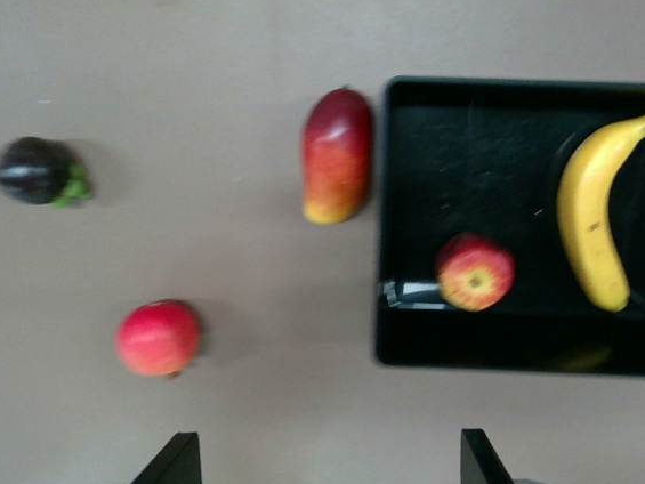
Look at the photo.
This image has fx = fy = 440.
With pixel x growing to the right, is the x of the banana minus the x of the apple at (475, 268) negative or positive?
positive
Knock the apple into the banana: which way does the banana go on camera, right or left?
right
